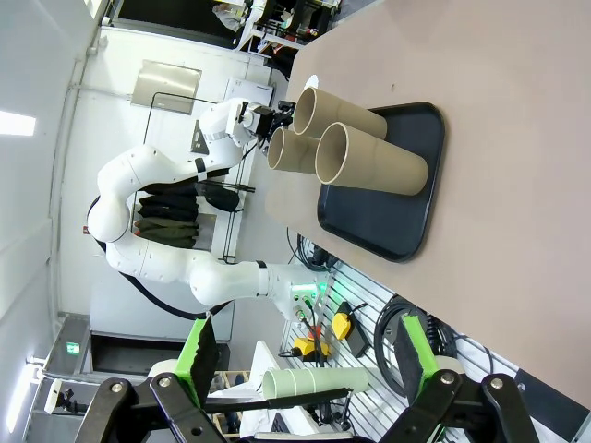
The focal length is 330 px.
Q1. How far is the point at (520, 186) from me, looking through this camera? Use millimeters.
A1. 338 mm.

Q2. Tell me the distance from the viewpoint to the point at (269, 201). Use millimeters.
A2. 1125 mm.

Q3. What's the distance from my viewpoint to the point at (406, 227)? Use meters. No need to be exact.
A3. 0.52 m.

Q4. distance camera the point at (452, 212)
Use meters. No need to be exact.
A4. 0.44 m.

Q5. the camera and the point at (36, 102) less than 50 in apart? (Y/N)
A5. N.

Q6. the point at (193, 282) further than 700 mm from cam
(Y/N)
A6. Y.

